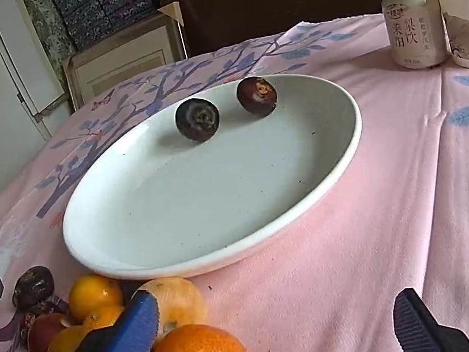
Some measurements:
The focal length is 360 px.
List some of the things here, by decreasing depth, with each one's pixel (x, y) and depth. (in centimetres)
- dark brown chestnut: [198, 119]; 32.9 cm
- dark brown chestnut: [257, 96]; 32.7 cm
- white oval plate: [158, 202]; 28.8 cm
- dark brown chestnut: [34, 286]; 23.7 cm
- pale yellow fruit: [180, 303]; 16.7 cm

